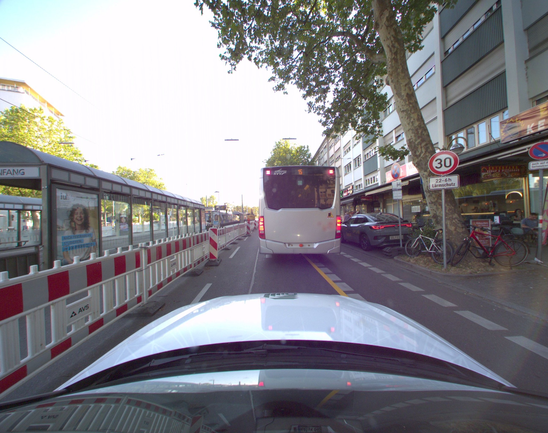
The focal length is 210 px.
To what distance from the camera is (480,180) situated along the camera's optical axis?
10.2 meters

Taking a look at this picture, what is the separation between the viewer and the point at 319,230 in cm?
614

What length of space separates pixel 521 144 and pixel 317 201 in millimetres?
7152

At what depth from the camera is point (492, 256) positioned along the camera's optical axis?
17.1 feet

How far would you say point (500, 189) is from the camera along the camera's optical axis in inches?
564

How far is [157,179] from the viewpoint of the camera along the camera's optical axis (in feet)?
225

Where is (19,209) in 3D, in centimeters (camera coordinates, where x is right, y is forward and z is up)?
(-1411, 1118, 31)

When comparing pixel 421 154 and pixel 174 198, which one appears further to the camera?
pixel 174 198

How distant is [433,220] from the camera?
19.4 ft

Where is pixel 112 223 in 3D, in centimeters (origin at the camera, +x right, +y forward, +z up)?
(-218, 271, -11)

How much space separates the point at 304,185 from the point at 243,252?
166 inches

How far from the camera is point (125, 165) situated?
2775 mm

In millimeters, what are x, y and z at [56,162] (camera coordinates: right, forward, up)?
(-5101, 4727, 1194)

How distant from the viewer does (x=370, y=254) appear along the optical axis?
26.3ft

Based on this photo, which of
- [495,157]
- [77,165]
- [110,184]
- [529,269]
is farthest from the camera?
[495,157]

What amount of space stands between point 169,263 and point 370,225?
7.42 metres

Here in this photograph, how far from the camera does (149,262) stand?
139 inches

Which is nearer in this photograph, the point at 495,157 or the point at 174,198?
the point at 495,157

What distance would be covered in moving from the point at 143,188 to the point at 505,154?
1341 centimetres

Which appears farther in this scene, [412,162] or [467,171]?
[467,171]

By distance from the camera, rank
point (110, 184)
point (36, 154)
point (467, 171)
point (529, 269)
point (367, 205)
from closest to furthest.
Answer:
point (36, 154)
point (529, 269)
point (110, 184)
point (467, 171)
point (367, 205)

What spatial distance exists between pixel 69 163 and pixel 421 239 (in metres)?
9.39

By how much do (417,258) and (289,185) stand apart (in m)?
4.50
